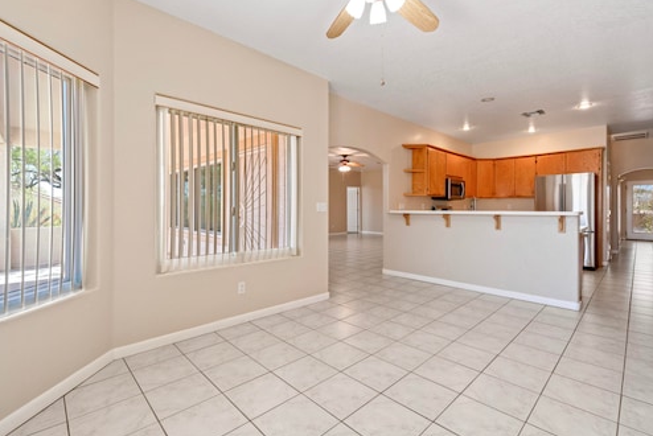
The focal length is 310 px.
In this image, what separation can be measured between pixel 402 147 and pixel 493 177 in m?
2.99

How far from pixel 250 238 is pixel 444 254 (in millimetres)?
2979

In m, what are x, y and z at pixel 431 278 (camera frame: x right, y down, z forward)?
(1.67, 0.94, 4.86)

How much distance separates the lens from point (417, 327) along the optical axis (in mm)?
3074

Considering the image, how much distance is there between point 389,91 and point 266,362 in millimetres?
3717

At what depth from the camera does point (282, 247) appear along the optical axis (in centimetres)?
363

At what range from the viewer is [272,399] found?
1.95 m

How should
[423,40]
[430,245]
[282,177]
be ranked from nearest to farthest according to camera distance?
[423,40] < [282,177] < [430,245]

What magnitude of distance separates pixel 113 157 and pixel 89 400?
166 centimetres

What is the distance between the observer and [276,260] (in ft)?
11.5

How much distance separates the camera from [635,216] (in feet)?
34.4

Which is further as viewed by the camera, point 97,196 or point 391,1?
point 97,196

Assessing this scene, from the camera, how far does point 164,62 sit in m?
2.67

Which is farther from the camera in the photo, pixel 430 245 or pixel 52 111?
pixel 430 245

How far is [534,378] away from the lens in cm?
210

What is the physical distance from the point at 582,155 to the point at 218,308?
276 inches

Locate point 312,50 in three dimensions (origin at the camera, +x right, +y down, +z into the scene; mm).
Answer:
(-133, -1742, 3226)

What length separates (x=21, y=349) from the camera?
1.82m

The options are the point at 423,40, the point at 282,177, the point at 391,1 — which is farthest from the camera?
the point at 282,177

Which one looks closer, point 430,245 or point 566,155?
point 430,245

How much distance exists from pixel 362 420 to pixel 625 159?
9.30 meters

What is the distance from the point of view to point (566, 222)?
358cm

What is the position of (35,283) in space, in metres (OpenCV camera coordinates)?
(-1.74, 0.39, 1.96)
